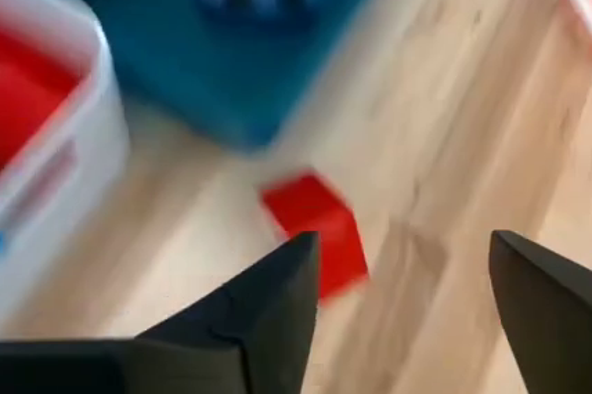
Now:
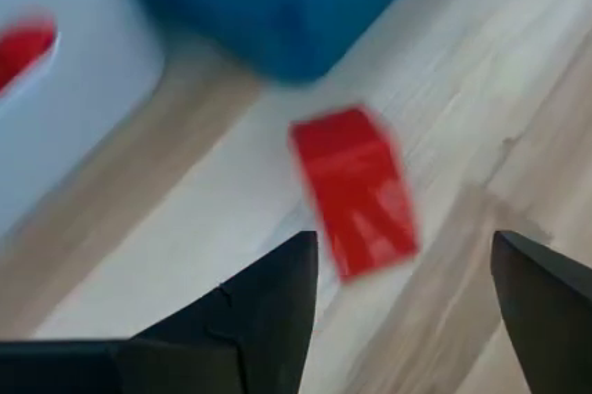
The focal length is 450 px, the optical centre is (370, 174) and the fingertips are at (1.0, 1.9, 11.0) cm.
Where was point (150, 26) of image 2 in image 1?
[122, 115]
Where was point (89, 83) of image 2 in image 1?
[86, 175]
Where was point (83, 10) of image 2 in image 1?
[97, 129]
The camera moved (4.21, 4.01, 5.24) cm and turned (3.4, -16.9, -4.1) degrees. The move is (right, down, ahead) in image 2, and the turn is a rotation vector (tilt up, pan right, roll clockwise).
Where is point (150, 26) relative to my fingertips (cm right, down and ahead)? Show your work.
Match in image 1: (122, 115)
Lens distortion: small
Corrected for the turn = (122, 115) rotated by (-3.4, 16.9, 4.1) degrees = (279, 136)
Parallax in x = 279 - 150 = 129 px
Pixels from centre = 279 - 370 = -91 px
Depth = (focal length × move right - pixels from centre × move ahead) / parallax = (450 × 4.21 - (-91) × 5.24) / 129 = (1894.5 - (-476.84)) / 129 = 2371.34 / 129 = 18.4 cm
Right of the camera = (x - centre x) × depth / focal length = (150 - 370) × 18.4 / 450 = -9.0 cm
Down from the camera = (y - centre y) × depth / focal length = (26 - 174) × 18.4 / 450 = -6.1 cm
Offset = (right, down, depth) - fingertips = (-9.0, -6.1, 18.4) - (1.0, 1.9, 11.0) = (-10.0, -8.0, 7.4) cm
Is that point where the fingertips would close? no
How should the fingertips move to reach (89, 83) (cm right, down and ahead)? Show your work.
Match in image 1: (86, 175)
Lens distortion: small
Corrected for the turn = (86, 175) rotated by (-3.4, 16.9, 4.1) degrees = (246, 187)
Parallax in x = 246 - 89 = 157 px
Pixels from centre = 246 - 370 = -124 px
Depth = (focal length × move right - pixels from centre × move ahead) / parallax = (450 × 4.21 - (-124) × 5.24) / 157 = (1894.5 - (-649.76)) / 157 = 2544.26 / 157 = 16.2 cm
Right of the camera ≈ -10.3 cm
Down from the camera ≈ -3.3 cm
Offset = (right, down, depth) - fingertips = (-10.3, -3.3, 16.2) - (1.0, 1.9, 11.0) = (-11.3, -5.2, 5.2) cm
Is that point where the fingertips would close? no
